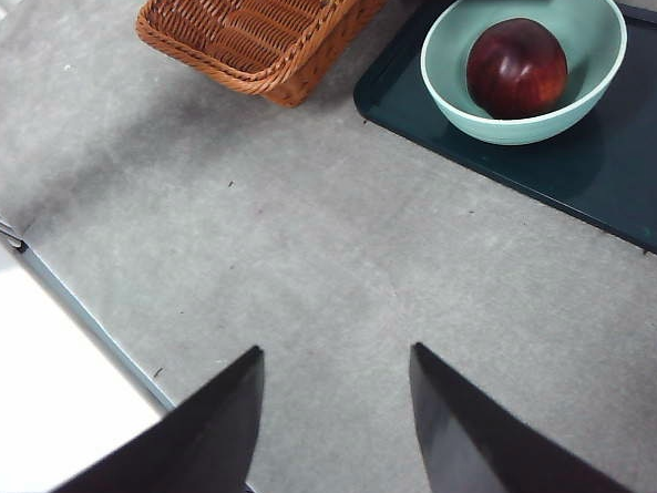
**Question:** How far do you reckon the spot at pixel (546, 184) is from the spot at pixel (319, 181), in centimetres? A rough figure will do.
**Answer:** Looks like 16 centimeters.

**Question:** So how far away from us is the spot at pixel (650, 422) in this picture, in centimetres? A rough figure will do.
**Answer:** Its depth is about 26 centimeters.

**Question:** For my depth test, please say which of the spot at pixel (485, 215) and the spot at pixel (45, 299) is the farther object.
**Answer:** The spot at pixel (45, 299) lies farther out.

**Question:** the depth at the spot at pixel (484, 80), in centimetres? A rough figure will do.
**Answer:** Depth: 32 centimeters.

**Question:** camera to the spot at pixel (319, 181) distance pls
In centimetres, please. A rough figure will do.
**Answer:** About 38 centimeters from the camera.

**Question:** If I'm looking through this camera, how far away is the spot at pixel (546, 184), in centimetres? A rough figure will do.
**Answer:** It's about 32 centimeters away.

**Question:** From the camera, how far is the spot at pixel (252, 89), in centimetres? A rough figure will do.
**Answer:** About 37 centimeters from the camera.

